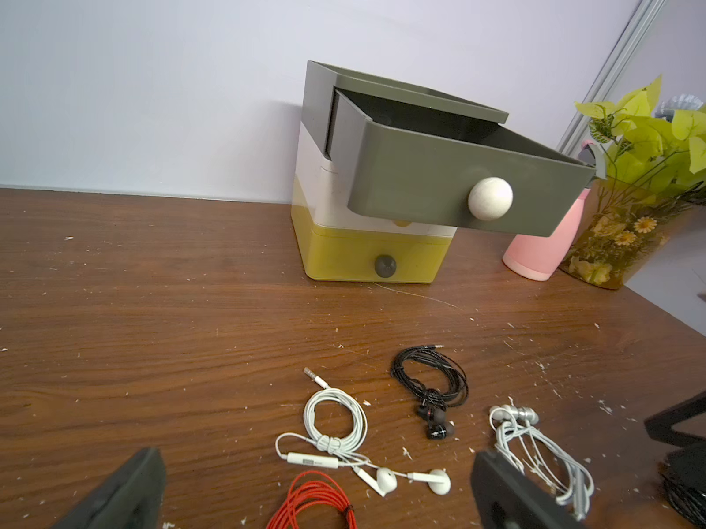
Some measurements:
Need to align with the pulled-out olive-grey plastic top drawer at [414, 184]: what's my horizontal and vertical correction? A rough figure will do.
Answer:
Right by 7 centimeters and up by 5 centimeters.
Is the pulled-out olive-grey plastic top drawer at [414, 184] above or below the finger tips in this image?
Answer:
Above.
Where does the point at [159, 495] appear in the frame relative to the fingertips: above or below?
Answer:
Below.
